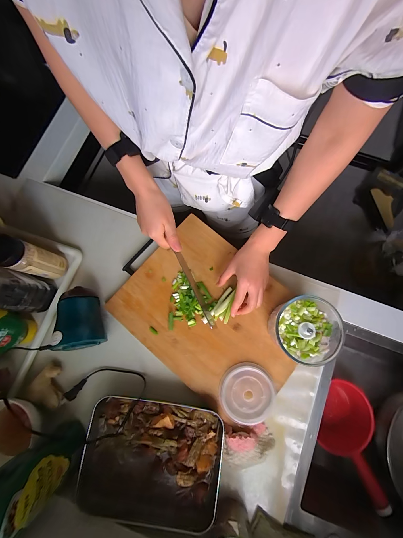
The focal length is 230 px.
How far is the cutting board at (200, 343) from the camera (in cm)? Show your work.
Edge pixels: (150, 256), (285, 383)
True span ≈ 40.3 cm
Span in the image = √((285 − 150)² + (383 − 256)²) = 185 px
Distance from the camera = focal length × true span ÷ span in the image = 230 × 40.3 ÷ 185 = 50.1 cm
